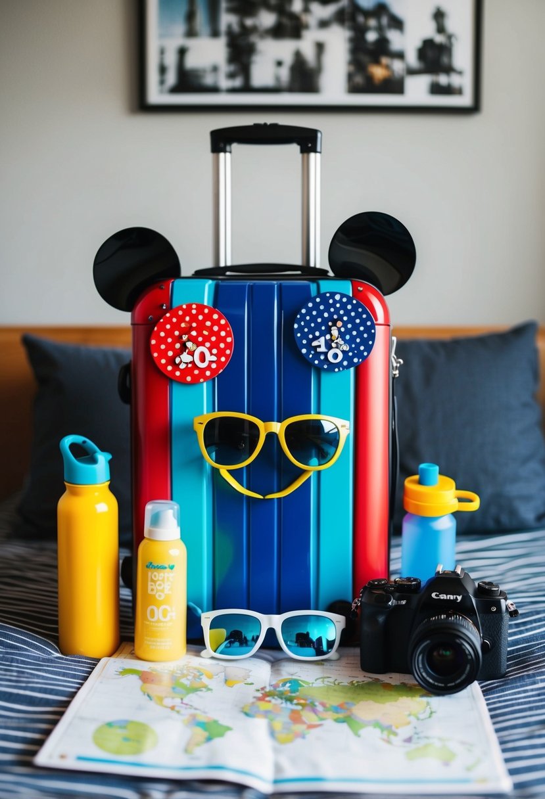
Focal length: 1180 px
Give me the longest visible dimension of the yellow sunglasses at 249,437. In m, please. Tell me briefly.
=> It's 0.15 m long.
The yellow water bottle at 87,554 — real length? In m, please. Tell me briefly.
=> Around 0.23 m long.
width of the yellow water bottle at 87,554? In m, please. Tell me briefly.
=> I'd say 0.06 m.
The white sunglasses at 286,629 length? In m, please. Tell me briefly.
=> It measures roughly 0.14 m.
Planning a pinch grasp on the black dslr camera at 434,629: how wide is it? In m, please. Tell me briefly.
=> Just about 0.13 m.
